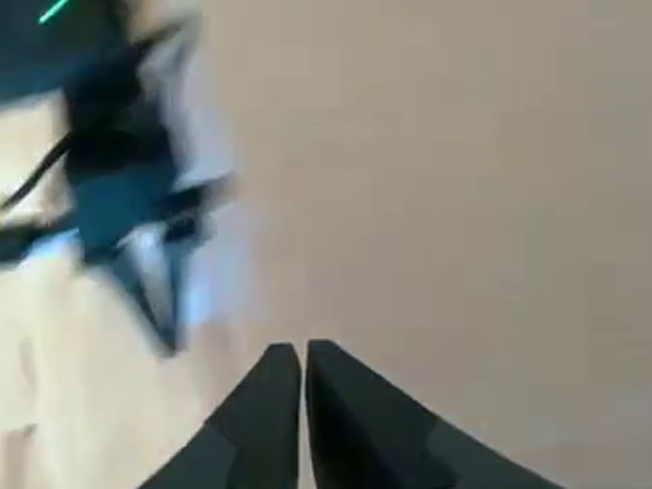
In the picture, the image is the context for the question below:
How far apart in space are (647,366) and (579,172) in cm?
12.9

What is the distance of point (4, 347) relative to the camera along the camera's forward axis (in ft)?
1.571

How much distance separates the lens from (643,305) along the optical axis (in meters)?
0.404

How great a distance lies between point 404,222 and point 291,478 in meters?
0.394

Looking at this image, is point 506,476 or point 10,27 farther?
point 10,27

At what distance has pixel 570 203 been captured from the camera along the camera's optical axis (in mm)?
429

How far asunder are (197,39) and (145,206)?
0.782 feet

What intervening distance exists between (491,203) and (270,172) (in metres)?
0.160

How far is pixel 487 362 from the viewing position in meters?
0.417

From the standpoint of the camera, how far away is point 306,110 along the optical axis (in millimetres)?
485

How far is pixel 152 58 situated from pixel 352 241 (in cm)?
19.4

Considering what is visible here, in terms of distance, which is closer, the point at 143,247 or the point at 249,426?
the point at 249,426

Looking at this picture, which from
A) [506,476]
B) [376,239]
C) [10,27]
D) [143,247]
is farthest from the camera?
[376,239]

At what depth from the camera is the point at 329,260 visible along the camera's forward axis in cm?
45.3

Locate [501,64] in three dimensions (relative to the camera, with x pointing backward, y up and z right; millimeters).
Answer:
(-462, 126, 121)

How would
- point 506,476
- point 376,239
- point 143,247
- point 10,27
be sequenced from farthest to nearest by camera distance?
point 376,239, point 143,247, point 10,27, point 506,476

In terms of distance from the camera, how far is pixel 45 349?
0.473m

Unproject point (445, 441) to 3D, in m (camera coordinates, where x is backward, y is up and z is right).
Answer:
(-0.071, -0.022, 0.013)

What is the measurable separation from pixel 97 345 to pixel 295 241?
17.4 cm

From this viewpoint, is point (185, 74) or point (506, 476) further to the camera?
point (185, 74)

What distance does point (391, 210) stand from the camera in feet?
1.493

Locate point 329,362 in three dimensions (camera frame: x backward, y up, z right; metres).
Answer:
(-0.095, -0.018, 0.000)

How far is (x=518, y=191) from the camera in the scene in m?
0.439
